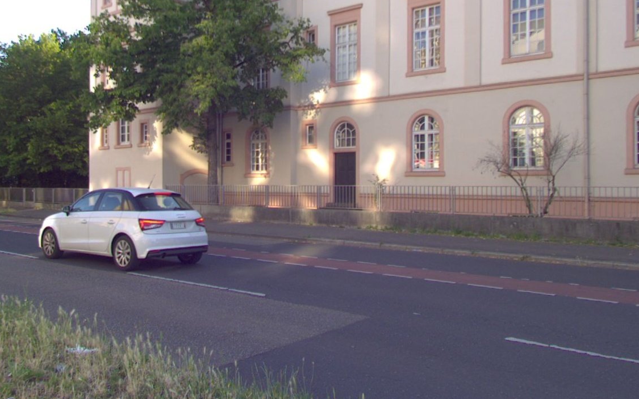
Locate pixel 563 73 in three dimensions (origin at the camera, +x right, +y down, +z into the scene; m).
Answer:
(7.76, -3.99, 19.50)

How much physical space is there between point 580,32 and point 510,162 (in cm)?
450

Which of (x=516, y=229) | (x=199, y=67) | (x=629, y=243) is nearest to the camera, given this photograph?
(x=629, y=243)

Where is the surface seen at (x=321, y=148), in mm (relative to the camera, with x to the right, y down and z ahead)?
(24, -2133, 24695)

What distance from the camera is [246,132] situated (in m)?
26.5

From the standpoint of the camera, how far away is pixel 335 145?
24.5 metres

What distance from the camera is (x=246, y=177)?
26518mm

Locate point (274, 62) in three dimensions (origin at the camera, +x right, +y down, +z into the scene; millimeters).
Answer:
(-1887, -5498, 23228)

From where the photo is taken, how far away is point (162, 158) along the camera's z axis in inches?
964

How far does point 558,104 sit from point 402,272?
11839mm

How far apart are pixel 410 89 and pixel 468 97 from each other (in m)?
2.29

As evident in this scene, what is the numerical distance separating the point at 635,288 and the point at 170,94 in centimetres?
1661

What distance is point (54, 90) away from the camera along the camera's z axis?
32.9 metres

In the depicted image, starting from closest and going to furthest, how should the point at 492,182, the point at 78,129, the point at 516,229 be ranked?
the point at 516,229
the point at 492,182
the point at 78,129

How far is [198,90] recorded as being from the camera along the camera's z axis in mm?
18623

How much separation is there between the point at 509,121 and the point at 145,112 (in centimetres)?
1508

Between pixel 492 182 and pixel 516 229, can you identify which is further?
pixel 492 182

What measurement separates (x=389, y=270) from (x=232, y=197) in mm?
17195

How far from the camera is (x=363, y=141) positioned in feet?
77.2

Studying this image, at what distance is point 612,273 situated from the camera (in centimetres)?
1125

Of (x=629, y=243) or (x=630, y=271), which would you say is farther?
(x=629, y=243)

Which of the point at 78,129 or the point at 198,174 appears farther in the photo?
the point at 78,129

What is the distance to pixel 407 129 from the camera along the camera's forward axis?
73.6 feet
